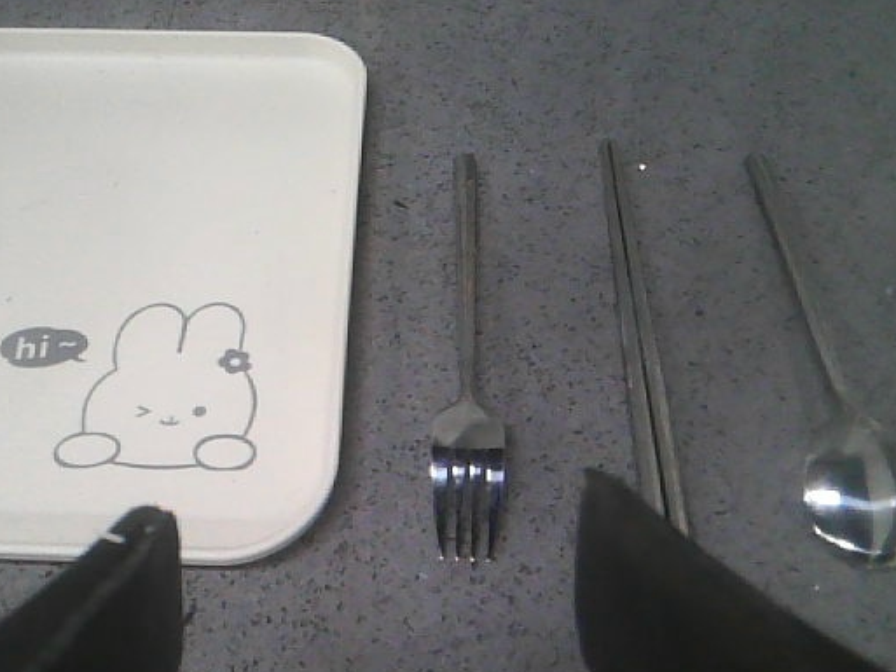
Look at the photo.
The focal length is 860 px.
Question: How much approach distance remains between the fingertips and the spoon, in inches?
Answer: Approximately 5.6 inches.

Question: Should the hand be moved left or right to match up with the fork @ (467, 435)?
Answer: I'd say right.

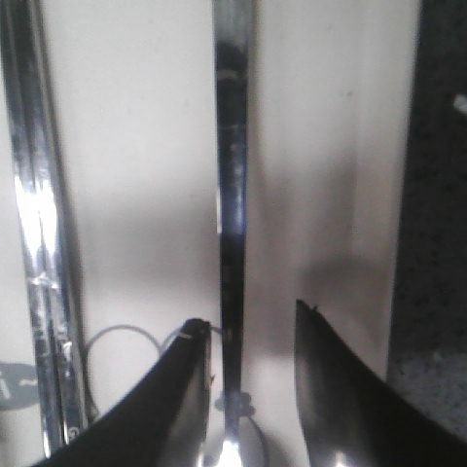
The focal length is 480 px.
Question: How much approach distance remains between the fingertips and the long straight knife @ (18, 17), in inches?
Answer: Approximately 0.9 inches.

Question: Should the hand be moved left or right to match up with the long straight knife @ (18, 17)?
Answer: I'd say left.

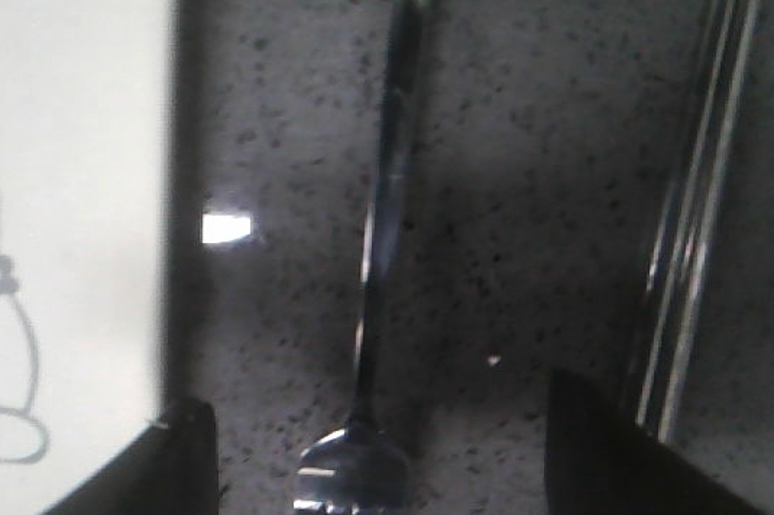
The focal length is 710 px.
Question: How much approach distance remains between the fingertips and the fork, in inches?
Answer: Approximately 1.3 inches.

